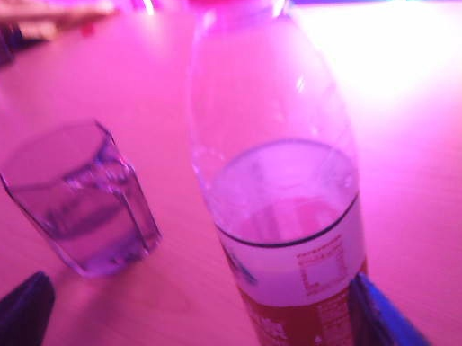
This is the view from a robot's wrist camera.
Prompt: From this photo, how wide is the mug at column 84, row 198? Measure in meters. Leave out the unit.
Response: 0.079

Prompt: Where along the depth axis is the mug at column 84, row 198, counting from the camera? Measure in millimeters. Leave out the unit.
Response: 277

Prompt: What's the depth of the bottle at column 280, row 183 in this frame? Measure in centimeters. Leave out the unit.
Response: 14.8

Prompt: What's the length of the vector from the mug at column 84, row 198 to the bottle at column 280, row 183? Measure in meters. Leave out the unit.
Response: 0.179

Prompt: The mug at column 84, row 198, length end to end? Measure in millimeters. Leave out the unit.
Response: 124

